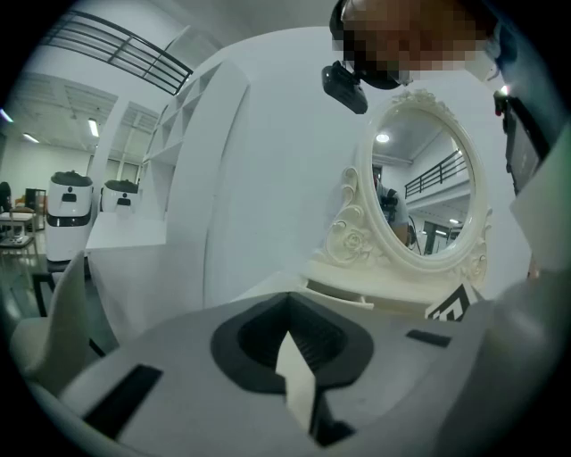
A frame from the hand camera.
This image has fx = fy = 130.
**Question:** I need the actual distance from pixel (218, 222) to pixel (343, 147), not the on-screen one. In meters, please.
**Answer:** Close to 0.681 m.

**Question:** How far is pixel (316, 287) from pixel (338, 166) in meters?
**Answer:** Around 0.405 m.

**Question:** What's the depth to pixel (219, 204) in meters?
**Answer:** About 0.673 m.

